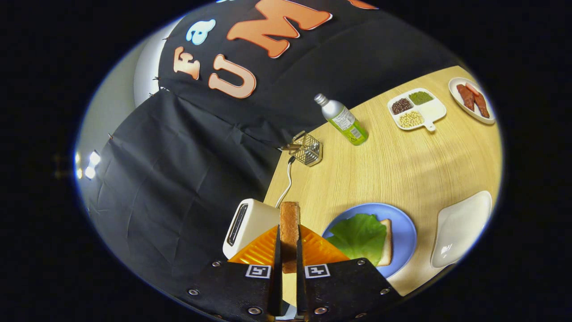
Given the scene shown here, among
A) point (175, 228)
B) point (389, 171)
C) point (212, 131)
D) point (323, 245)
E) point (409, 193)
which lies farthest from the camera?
point (212, 131)

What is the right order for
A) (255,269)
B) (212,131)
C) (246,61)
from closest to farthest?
(255,269), (246,61), (212,131)

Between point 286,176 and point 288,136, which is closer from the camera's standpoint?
point 286,176

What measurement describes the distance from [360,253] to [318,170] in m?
0.348

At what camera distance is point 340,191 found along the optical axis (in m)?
0.366

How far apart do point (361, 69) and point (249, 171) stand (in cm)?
101.6

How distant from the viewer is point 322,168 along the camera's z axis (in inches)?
19.08

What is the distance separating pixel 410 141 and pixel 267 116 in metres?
0.840

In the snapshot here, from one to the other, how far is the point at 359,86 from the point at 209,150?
103.4 centimetres

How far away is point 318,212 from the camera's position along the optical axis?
0.382 m

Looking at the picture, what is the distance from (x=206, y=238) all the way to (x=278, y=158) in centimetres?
87.7

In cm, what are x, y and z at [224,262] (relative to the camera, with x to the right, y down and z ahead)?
(-4.0, 6.6, 6.3)

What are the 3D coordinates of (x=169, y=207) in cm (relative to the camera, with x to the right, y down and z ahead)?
(-82.1, 31.7, 71.0)

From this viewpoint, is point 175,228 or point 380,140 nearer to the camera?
point 380,140

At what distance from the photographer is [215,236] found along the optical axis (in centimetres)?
79.1

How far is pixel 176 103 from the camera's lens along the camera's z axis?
2.796 ft

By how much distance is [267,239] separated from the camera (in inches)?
4.34

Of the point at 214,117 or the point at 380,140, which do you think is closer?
the point at 380,140

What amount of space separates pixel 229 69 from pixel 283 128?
0.582 m

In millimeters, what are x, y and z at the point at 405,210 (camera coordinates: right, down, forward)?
(214, 93, 197)

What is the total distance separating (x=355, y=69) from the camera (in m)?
0.401

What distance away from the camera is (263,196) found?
1.060 m

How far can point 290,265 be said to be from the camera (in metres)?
0.099
